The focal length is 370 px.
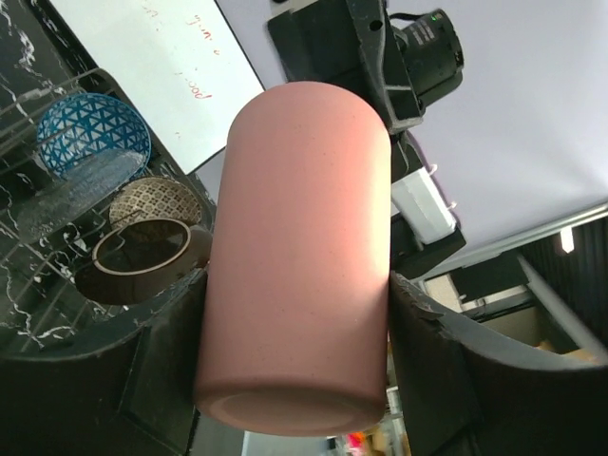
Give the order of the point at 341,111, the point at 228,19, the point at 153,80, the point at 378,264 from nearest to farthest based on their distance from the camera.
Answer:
the point at 378,264 → the point at 341,111 → the point at 153,80 → the point at 228,19

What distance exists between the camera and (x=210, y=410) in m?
0.112

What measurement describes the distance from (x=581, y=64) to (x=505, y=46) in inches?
7.04

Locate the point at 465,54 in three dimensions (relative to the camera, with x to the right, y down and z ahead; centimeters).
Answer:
(34.5, -38.3, 79.3)

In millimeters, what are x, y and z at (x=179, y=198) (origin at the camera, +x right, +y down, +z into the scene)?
(-169, -45, 494)

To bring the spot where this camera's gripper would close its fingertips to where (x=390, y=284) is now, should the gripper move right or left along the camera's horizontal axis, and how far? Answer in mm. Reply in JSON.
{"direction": "right", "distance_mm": 34}

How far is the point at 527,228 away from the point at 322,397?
108.2 centimetres

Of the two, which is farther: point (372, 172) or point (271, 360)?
point (372, 172)

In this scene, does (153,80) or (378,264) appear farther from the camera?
(153,80)

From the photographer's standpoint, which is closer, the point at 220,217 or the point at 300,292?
the point at 300,292

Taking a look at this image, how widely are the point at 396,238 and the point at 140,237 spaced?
36.3cm

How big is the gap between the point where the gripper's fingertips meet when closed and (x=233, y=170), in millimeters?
52

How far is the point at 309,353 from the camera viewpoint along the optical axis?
10.4 centimetres

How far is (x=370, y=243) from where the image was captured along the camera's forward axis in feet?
0.436

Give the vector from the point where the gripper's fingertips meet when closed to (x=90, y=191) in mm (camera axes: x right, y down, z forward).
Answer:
(-197, -56, 191)

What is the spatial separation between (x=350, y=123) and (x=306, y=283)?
0.245 ft

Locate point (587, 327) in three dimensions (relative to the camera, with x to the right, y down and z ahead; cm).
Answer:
(259.2, 88.0, 336.3)

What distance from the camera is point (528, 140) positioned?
2.900ft

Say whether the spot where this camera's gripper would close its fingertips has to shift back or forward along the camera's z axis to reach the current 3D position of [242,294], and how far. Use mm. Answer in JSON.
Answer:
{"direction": "back", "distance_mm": 34}

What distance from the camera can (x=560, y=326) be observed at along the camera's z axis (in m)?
3.752

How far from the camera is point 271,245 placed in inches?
4.74

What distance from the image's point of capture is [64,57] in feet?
1.871

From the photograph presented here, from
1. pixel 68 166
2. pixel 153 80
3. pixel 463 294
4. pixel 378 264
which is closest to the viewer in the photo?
pixel 378 264

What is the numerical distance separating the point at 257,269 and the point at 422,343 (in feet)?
0.175

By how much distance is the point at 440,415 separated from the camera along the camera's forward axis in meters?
0.089

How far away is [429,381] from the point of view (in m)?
0.096

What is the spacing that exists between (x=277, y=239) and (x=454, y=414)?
0.227 ft
